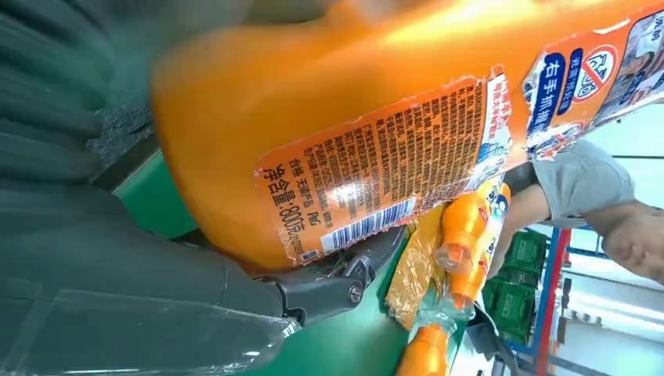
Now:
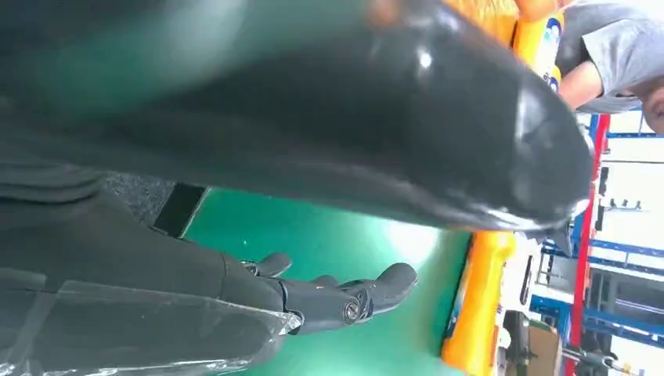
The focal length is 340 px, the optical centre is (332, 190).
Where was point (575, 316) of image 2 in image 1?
out of view
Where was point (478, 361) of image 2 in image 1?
out of view
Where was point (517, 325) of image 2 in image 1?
out of view
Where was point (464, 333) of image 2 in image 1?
out of view
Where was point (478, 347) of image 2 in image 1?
out of view
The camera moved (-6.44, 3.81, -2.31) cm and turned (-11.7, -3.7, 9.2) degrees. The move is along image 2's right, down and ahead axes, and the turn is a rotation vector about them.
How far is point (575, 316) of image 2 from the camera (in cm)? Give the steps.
In image 1: out of view, so can't triangulate
Depth ≈ 196.1 cm
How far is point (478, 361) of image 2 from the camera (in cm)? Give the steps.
In image 1: out of view, so can't triangulate
Depth ≈ 47.8 cm
